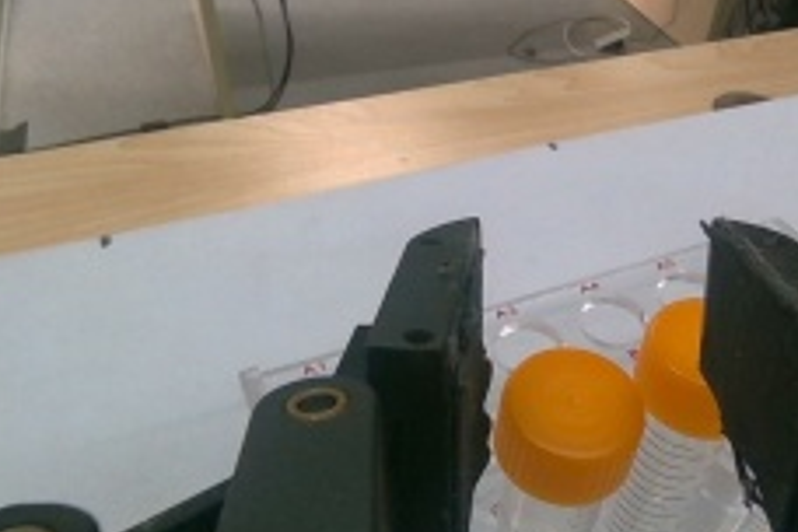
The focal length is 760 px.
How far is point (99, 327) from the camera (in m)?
0.263
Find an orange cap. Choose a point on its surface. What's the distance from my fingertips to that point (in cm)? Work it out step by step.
Where the fingertips would meet: at (586, 316), depth ≈ 11.2 cm
Orange cap: at (565, 439), depth ≈ 10.2 cm
Ahead = object depth - fingertip depth = 10.2 - 11.2 = -1.0 cm
Right of the fingertips ≈ -0.4 cm
Down from the fingertips ≈ 1.6 cm
Total distance = √(ahead² + right² + down²) = √((-1.0)² + (-0.4)² + 1.6²) = 1.9 cm
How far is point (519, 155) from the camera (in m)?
0.359
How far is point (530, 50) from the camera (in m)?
1.864
